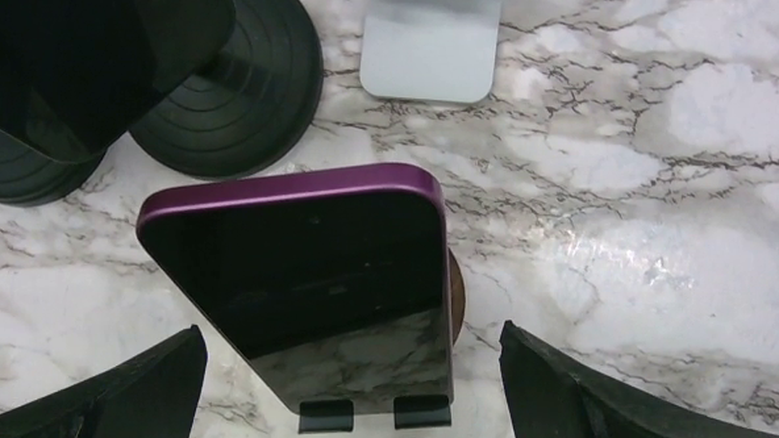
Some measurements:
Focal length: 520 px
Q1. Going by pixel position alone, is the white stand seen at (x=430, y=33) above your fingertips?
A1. yes

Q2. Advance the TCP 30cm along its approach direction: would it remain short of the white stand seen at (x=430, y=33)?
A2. no

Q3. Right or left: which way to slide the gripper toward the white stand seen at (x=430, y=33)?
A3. right

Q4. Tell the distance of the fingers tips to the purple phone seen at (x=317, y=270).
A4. around 0.029m

